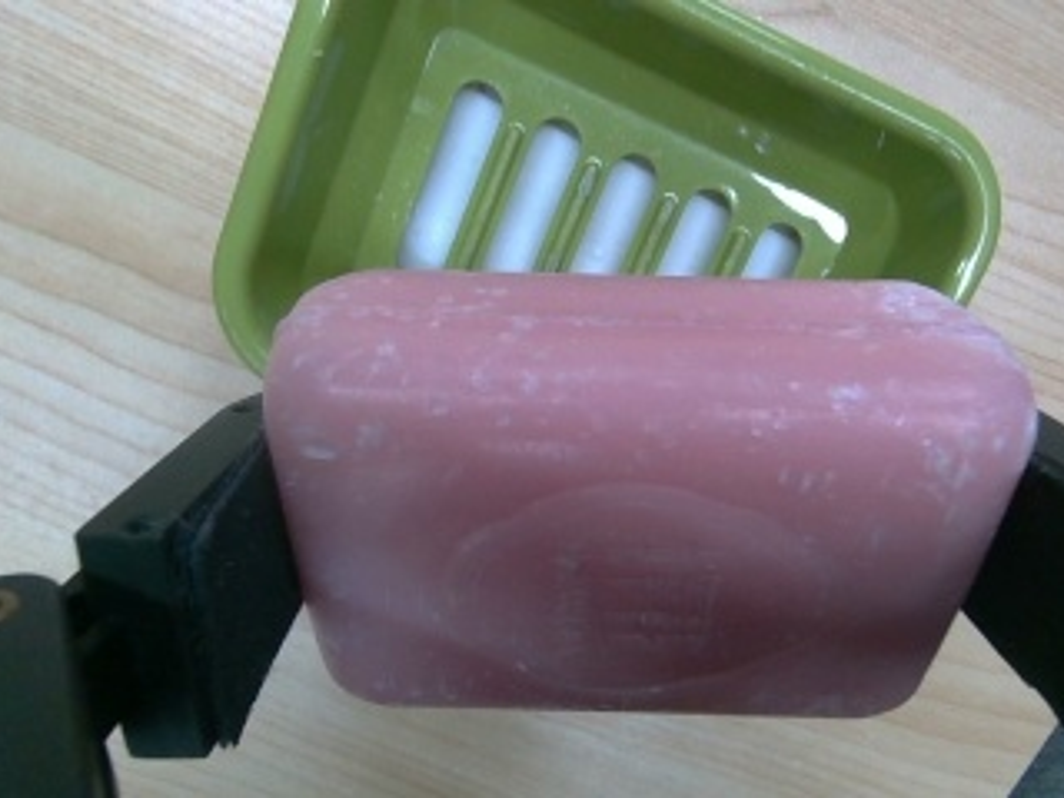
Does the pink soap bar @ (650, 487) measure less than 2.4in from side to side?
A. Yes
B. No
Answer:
A
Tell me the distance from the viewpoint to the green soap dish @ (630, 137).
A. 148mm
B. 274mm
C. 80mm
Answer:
A
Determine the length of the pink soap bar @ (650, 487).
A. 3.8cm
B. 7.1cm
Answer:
B
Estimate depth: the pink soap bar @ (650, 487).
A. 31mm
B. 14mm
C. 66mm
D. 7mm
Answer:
C
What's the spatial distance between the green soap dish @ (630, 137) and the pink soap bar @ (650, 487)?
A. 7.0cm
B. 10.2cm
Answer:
B
